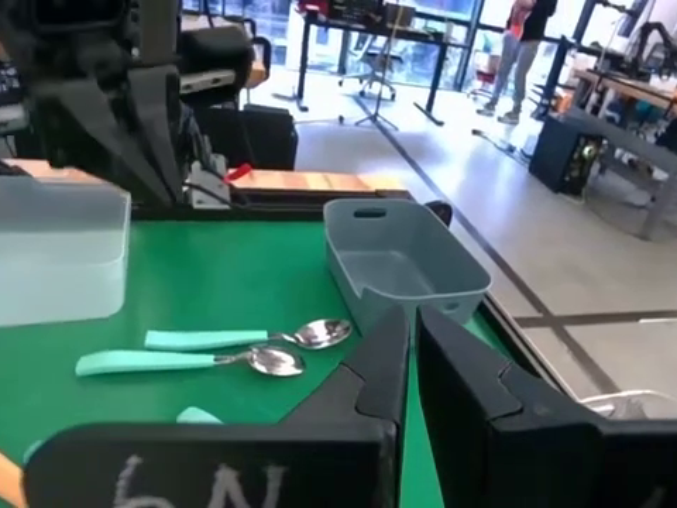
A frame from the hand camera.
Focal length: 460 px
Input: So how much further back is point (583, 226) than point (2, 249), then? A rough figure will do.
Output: Approximately 2.3 m.
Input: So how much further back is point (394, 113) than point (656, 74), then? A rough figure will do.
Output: Approximately 1.2 m.
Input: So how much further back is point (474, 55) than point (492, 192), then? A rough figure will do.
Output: Approximately 1.5 m.
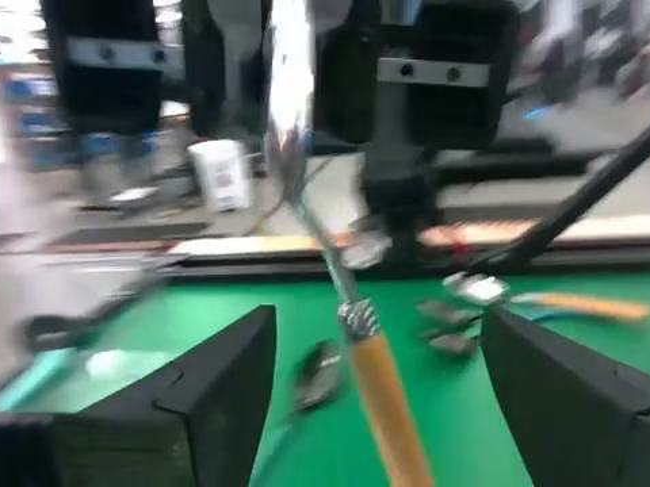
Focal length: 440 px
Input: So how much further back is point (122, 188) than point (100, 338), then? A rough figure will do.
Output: Approximately 4.1 m.
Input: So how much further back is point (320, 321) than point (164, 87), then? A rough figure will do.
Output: Approximately 0.3 m.
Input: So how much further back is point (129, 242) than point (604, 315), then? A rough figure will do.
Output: Approximately 3.1 m.
